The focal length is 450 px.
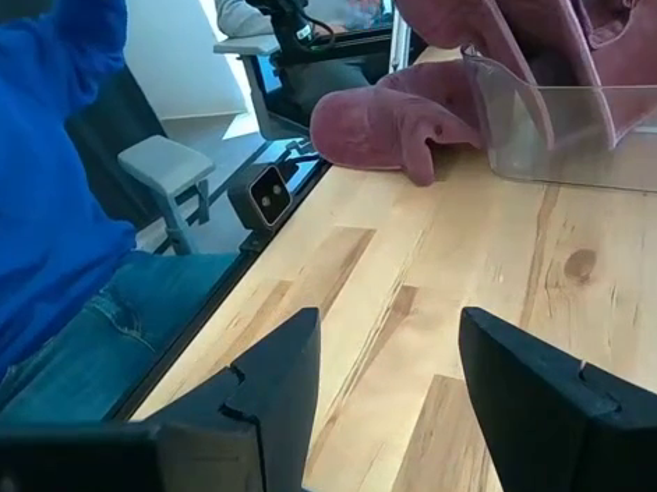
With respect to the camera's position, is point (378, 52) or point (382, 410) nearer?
point (382, 410)

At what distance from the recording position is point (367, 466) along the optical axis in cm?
22.9

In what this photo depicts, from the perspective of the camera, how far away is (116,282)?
2.366 feet

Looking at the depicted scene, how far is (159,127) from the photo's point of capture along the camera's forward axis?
2.263 metres

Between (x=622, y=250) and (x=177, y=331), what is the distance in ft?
1.061

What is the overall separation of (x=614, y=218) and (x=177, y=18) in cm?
316.5

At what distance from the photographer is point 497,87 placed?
32.8 cm

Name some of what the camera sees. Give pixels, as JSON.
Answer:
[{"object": "bin", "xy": [625, 135]}]

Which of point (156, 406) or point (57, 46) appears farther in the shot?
point (57, 46)

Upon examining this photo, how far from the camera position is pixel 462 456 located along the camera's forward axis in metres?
0.217

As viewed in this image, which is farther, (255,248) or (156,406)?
(255,248)

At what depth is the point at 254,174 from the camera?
1.310 feet

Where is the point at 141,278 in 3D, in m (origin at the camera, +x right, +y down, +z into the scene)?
(-0.296, 0.051, 0.729)

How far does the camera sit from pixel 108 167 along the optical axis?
2086 millimetres

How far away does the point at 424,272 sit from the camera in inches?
12.68

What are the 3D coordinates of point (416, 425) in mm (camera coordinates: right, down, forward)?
(47, 96, 237)

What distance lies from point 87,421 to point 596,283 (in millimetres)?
575

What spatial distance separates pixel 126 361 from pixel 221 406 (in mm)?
635
